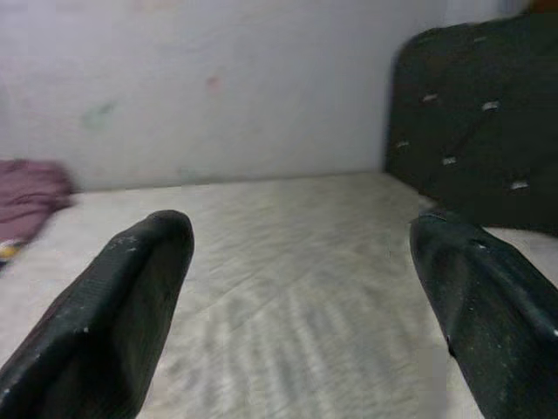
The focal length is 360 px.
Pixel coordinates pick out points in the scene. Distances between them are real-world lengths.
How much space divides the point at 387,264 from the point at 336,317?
23.3 cm

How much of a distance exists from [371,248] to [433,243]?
2.834 feet

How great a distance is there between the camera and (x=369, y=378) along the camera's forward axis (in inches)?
22.11

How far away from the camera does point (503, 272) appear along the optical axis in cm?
6.7

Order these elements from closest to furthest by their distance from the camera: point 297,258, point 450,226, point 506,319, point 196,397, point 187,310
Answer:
point 506,319
point 450,226
point 196,397
point 187,310
point 297,258

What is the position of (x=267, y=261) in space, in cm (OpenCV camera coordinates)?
(-3.7, 12.8, 86.9)

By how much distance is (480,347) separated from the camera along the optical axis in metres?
0.071

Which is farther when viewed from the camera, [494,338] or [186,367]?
[186,367]

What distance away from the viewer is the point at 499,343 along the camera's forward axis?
6.6cm

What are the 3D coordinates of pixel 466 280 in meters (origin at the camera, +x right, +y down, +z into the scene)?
(0.038, 0.015, 0.074)

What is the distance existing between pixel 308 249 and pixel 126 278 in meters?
0.866

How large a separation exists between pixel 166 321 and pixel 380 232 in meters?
0.962

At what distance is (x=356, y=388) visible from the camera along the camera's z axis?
21.40 inches

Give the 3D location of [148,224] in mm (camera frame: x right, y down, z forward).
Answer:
(-32, 4, 85)

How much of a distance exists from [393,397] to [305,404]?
0.133 m

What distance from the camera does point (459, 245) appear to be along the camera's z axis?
0.078 metres

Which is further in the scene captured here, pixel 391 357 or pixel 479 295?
pixel 391 357

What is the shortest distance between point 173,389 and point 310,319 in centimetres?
26.7

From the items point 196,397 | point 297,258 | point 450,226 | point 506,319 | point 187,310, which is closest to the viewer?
point 506,319

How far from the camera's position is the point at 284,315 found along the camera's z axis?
69.3 centimetres

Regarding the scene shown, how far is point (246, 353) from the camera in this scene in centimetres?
60.3

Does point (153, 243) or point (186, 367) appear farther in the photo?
point (186, 367)

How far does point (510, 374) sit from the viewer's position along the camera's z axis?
0.209ft
